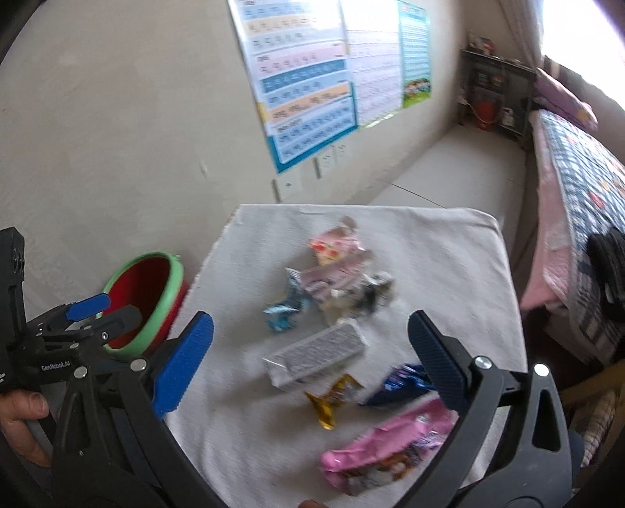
distance camera to the point at (293, 98) ... 58.9cm
proximity winner the point at (352, 414) vs the pink packet at (383, 441) ... the pink packet at (383, 441)
line length the point at (393, 74) to the pink packet at (383, 441) ... 118.9cm
farther of the grey carton at (316, 355) and the point at (203, 126) ... the point at (203, 126)
